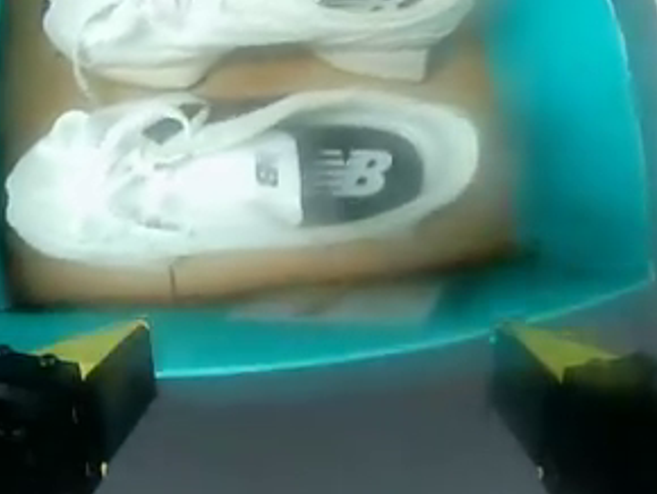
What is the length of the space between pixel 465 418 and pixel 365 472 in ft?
0.303

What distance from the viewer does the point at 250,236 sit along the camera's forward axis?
0.800 feet

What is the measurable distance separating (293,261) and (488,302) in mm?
145

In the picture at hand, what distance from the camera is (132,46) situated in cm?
25.1

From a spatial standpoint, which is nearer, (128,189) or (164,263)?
(128,189)

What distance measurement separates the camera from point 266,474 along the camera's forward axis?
0.357 meters

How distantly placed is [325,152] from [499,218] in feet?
0.483

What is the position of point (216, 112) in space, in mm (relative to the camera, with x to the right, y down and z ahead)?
(-79, -93, 320)

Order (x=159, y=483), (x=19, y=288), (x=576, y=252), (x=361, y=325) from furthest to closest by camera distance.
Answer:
1. (x=159, y=483)
2. (x=19, y=288)
3. (x=576, y=252)
4. (x=361, y=325)

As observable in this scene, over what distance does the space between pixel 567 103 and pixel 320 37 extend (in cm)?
15.1

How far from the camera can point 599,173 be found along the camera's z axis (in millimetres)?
231

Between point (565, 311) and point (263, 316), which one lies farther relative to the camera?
point (263, 316)

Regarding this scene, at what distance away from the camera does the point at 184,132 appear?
237 mm

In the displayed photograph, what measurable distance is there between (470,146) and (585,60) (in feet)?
0.274

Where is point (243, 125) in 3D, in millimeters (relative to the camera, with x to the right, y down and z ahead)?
(-44, -61, 237)

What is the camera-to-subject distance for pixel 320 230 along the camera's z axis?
253 mm

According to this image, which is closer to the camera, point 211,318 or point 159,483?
point 211,318

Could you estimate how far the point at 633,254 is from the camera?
8.42 inches

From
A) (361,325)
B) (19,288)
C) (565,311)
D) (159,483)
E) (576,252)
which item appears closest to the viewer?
(565,311)

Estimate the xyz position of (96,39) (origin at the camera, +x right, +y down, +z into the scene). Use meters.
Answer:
(-0.139, -0.117, 0.240)

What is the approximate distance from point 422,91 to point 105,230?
23.6 cm

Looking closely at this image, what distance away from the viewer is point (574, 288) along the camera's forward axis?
22.5 centimetres

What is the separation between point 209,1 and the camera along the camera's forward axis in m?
0.225
